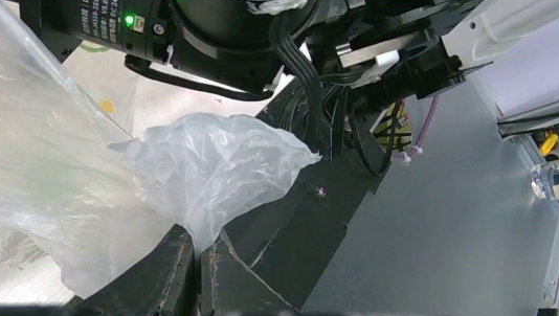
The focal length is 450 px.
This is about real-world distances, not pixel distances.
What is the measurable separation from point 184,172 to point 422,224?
21.37 inches

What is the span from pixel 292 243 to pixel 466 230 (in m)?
0.341

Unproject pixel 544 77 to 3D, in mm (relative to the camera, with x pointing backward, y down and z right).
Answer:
(-804, -129, 427)

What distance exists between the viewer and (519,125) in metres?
0.832

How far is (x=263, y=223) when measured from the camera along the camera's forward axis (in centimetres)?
44.8

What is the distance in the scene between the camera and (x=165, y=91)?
0.418m

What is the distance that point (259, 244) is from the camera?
436 mm

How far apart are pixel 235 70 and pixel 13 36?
96 millimetres

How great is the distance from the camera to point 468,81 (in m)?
0.814

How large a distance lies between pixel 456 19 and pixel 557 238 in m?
0.796

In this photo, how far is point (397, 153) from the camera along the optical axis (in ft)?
2.045

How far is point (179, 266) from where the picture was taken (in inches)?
3.81

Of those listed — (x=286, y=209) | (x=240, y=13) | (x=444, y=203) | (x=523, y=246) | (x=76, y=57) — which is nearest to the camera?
(x=240, y=13)

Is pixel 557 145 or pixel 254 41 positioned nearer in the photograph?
pixel 254 41

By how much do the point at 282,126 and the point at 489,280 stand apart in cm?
41.4

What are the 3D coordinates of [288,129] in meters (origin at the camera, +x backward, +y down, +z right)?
(-0.514, -0.032, 0.008)

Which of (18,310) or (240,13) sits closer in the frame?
(18,310)

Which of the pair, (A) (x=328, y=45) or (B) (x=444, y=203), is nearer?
(A) (x=328, y=45)

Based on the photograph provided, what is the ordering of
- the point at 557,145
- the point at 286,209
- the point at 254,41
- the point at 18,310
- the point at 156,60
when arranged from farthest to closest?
the point at 557,145 > the point at 286,209 > the point at 156,60 > the point at 254,41 > the point at 18,310

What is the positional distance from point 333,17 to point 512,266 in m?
0.682

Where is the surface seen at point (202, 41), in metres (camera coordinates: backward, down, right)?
(-0.184, -0.047, -0.032)

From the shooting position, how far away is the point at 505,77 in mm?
832

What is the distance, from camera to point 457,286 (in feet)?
2.104
